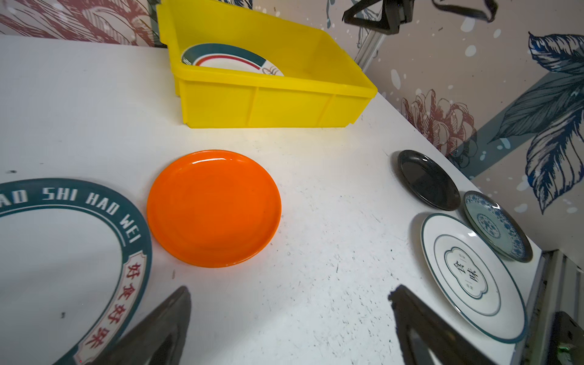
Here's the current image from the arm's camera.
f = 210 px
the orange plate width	0.150 m
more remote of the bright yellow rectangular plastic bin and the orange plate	the bright yellow rectangular plastic bin
